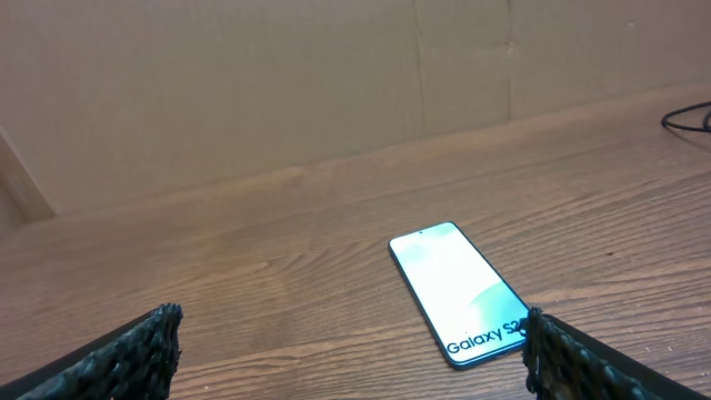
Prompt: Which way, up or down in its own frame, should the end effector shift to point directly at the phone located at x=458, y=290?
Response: down

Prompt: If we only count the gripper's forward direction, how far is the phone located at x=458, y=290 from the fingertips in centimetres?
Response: ~16.9 cm

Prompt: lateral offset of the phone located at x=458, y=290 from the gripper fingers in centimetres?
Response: 8.6 cm to the right

